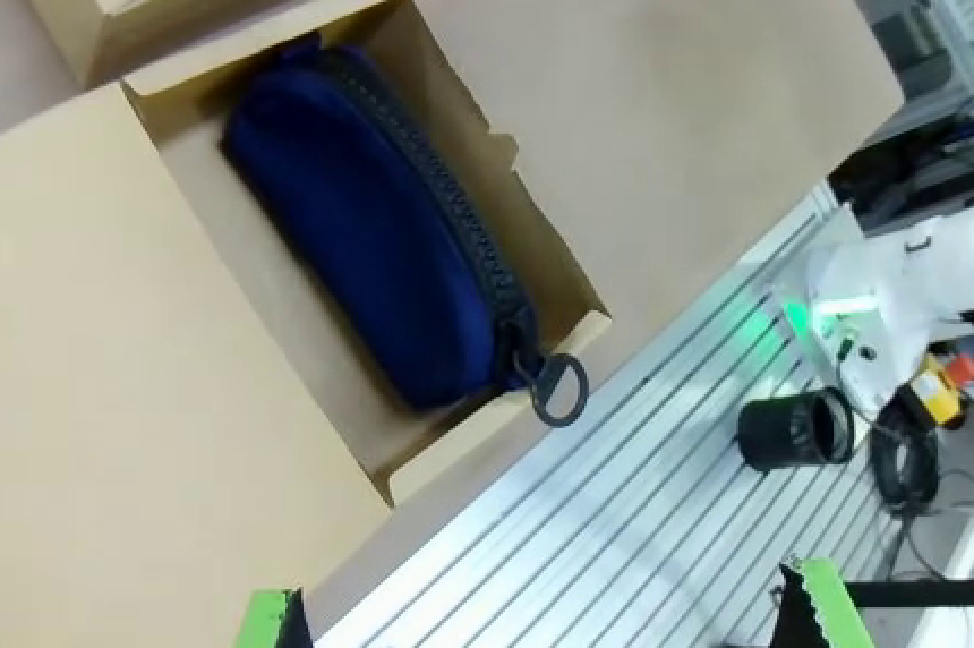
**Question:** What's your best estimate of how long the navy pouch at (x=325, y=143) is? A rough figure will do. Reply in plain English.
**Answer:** The real-world length of the navy pouch at (x=325, y=143) comes to approximately 220 mm.

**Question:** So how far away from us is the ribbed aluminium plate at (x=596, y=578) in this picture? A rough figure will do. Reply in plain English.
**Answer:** The ribbed aluminium plate at (x=596, y=578) lies at roughly 734 mm from the camera.

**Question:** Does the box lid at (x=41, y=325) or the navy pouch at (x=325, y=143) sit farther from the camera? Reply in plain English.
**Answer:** Looking at the box lid at (x=41, y=325) and the navy pouch at (x=325, y=143), the one further back is the navy pouch.

